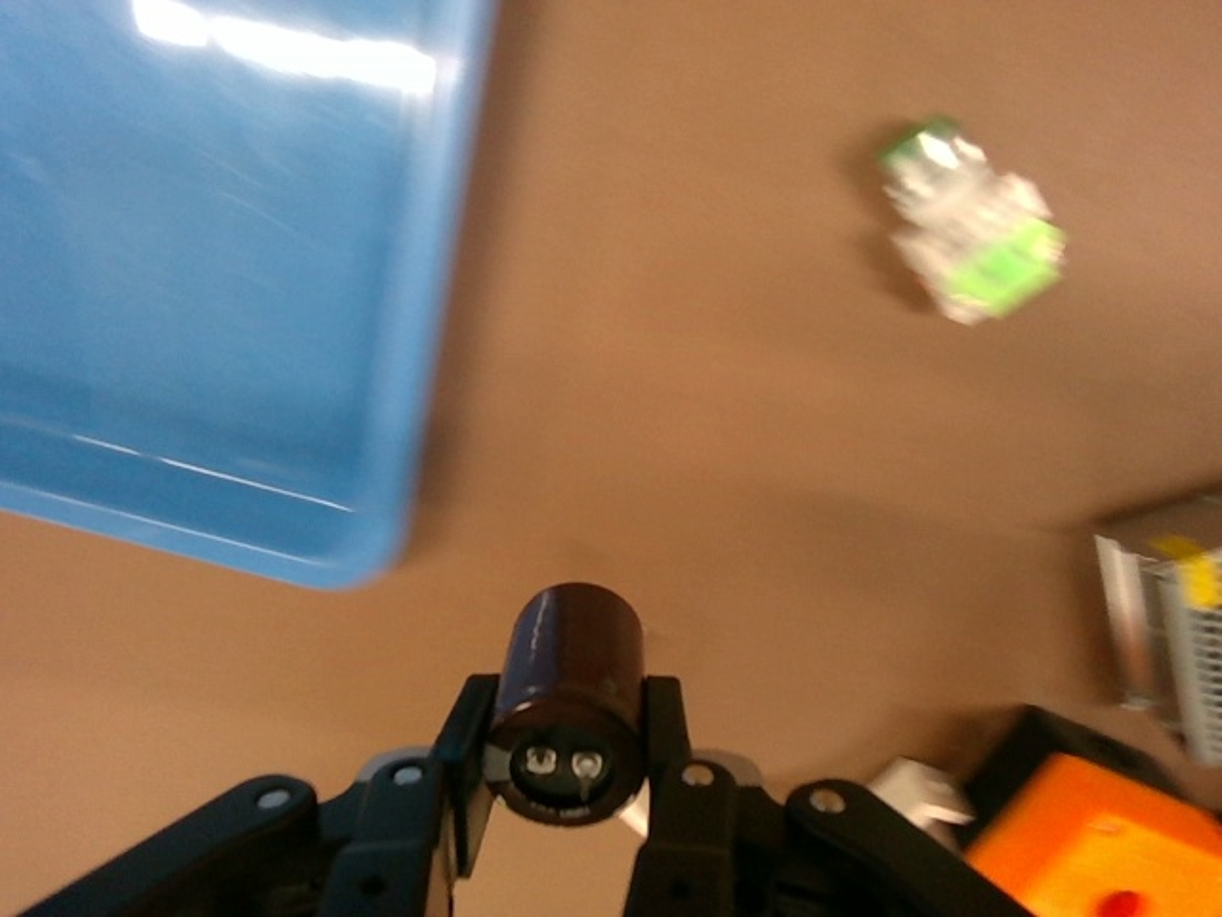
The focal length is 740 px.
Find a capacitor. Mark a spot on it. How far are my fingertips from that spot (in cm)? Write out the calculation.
Where the fingertips would meet: pixel (570, 746), depth ≈ 16.4 cm
Capacitor: pixel (568, 692), depth ≈ 12.7 cm
Ahead = object depth − fingertip depth = 12.7 − 16.4 = -3.7 cm
Right of the fingertips ≈ 0.2 cm
Down from the fingertips ≈ -2.4 cm
Total distance = √(ahead² + right² + down²) = √((-3.7)² + 0.2² + (-2.4)²) = 4.4 cm
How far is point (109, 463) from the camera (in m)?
0.309
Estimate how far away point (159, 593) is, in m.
0.338
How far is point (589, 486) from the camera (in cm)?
30.7
